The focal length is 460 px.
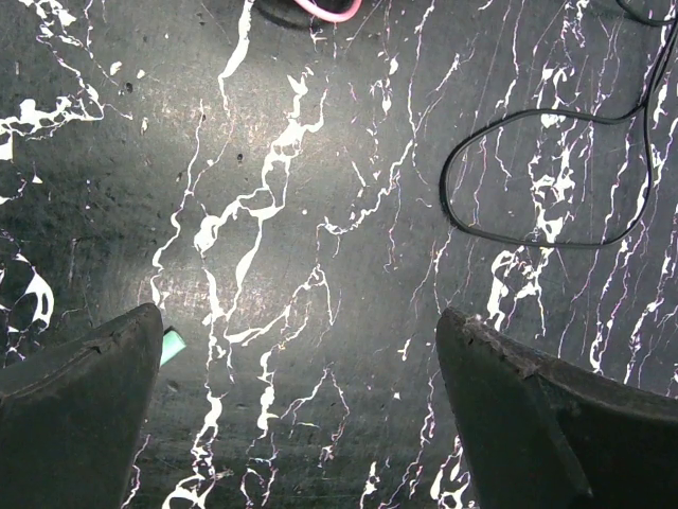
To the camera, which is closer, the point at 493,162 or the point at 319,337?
the point at 319,337

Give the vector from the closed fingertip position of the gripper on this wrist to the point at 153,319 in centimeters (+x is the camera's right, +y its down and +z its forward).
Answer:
(-4.3, 0.1, -1.4)

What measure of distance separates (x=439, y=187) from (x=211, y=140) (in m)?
0.151

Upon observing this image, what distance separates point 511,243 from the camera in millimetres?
346

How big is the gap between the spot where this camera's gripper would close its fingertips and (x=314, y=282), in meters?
0.133

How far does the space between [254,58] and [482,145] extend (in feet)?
0.537

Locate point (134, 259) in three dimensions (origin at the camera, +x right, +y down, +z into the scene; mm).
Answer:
(-108, 2, 233)

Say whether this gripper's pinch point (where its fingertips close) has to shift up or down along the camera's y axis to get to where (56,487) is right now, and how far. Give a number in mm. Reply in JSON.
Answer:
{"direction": "down", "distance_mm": 25}

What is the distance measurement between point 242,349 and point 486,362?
18.8 centimetres

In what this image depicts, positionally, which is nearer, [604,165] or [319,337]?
[319,337]

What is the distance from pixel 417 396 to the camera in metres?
0.338

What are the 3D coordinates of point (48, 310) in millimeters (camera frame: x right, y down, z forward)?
(-147, 28, 219)

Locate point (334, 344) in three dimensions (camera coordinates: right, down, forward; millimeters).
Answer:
(-4, 58, 297)

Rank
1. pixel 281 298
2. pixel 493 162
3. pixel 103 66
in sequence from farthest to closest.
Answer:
pixel 493 162 > pixel 281 298 > pixel 103 66

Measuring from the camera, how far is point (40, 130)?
20.3cm

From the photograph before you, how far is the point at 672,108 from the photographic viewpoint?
39.3cm

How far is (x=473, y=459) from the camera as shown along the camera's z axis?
11.8cm

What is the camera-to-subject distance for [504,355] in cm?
10.1

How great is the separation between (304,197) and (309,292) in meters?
0.058

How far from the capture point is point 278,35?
0.242 meters

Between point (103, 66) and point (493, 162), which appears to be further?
point (493, 162)

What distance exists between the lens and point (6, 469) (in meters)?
0.067

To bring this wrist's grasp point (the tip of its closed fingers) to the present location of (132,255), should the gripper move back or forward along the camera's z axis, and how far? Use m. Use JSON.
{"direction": "forward", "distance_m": 0.083}

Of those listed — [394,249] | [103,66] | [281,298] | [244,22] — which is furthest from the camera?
[394,249]

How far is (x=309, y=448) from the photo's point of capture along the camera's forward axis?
1.003ft

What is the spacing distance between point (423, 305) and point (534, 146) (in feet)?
0.458

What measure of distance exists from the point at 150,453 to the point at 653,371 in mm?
464
